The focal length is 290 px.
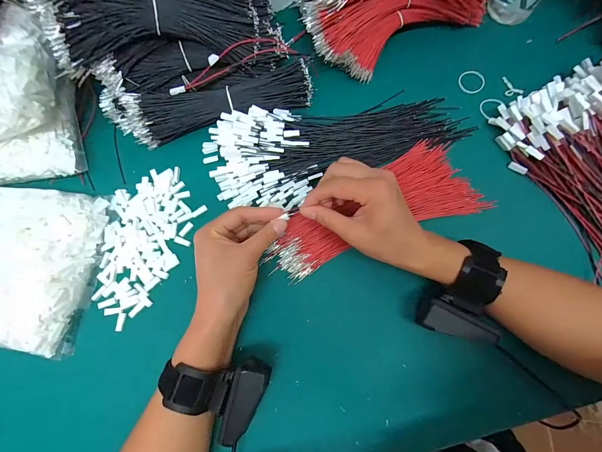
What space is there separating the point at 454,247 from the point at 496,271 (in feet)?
0.127

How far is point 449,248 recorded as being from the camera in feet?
0.872

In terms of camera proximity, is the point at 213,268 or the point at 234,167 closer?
the point at 213,268

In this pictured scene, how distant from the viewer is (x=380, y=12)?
14.24 inches

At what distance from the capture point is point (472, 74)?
1.265 feet

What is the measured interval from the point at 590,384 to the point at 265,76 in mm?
476

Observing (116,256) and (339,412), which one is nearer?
(339,412)

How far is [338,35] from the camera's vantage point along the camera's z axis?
1.202 feet

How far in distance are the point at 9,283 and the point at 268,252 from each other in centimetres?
26.5

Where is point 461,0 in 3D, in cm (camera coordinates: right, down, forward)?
(20.8, -29.3, 37.2)

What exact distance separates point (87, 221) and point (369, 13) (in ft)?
1.393

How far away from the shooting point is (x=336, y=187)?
266 mm

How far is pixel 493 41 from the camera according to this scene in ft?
1.332

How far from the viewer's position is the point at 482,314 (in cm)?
26.9

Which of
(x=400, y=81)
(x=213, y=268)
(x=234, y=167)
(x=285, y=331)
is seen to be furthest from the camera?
(x=400, y=81)

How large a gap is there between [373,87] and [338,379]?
0.364 metres

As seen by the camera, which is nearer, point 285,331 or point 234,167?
point 285,331

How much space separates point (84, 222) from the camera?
1.076 feet

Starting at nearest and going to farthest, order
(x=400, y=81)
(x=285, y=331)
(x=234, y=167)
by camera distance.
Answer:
(x=285, y=331)
(x=234, y=167)
(x=400, y=81)

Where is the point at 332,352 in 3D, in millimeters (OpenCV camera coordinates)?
(34, 133, 301)

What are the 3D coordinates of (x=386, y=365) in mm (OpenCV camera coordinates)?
(88, 143, 295)

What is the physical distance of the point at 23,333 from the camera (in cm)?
28.4
